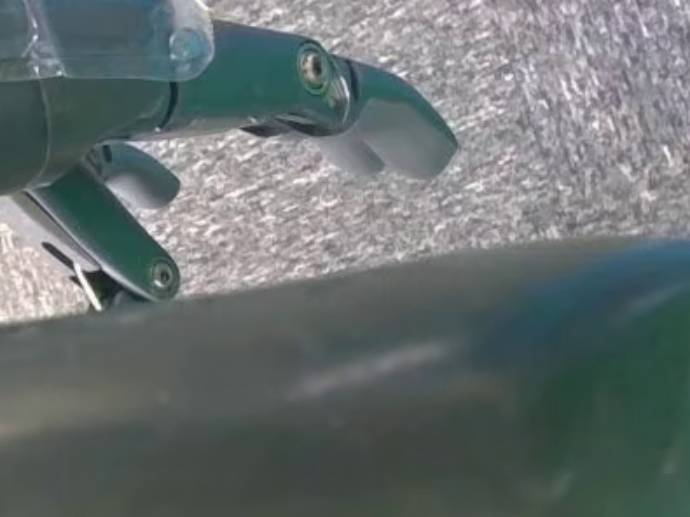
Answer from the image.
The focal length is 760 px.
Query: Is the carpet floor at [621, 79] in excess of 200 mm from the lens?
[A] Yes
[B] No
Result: A
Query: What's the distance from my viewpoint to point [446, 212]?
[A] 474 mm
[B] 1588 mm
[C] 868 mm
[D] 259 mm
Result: A
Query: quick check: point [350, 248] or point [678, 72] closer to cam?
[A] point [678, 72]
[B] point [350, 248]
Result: A
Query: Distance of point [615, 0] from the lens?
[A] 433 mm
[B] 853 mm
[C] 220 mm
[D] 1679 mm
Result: A
